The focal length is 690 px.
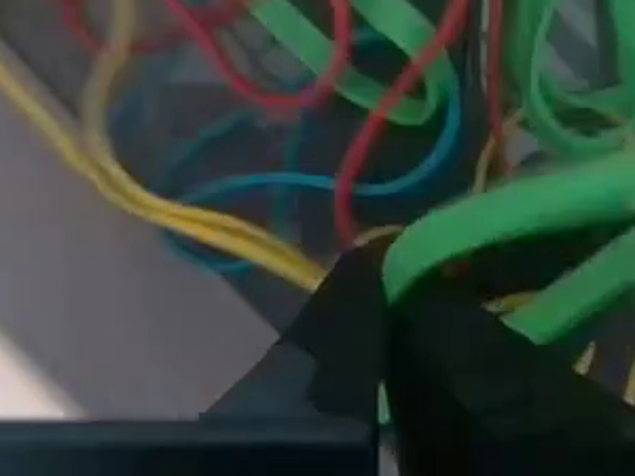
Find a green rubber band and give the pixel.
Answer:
(576, 216)

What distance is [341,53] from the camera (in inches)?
5.19

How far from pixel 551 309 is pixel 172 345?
3.33 inches

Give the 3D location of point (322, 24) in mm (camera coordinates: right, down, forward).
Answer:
(1, -43, 136)

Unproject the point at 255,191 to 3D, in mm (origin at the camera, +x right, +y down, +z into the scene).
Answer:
(-14, -10, 147)

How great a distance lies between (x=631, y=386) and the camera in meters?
0.150

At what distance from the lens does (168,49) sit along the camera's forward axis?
141 millimetres

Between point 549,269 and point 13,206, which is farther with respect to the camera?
point 13,206

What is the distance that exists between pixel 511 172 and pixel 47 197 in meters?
0.101

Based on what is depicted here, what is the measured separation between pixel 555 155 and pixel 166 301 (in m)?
0.089

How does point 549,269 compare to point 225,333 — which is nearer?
point 549,269

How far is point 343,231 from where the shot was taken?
145 mm

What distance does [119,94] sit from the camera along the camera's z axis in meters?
0.145

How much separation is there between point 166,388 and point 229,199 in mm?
49

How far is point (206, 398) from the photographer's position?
0.535 ft

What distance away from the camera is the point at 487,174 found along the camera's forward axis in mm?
136

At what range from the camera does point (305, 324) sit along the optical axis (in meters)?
0.079

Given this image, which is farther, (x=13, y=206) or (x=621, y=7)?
(x=13, y=206)
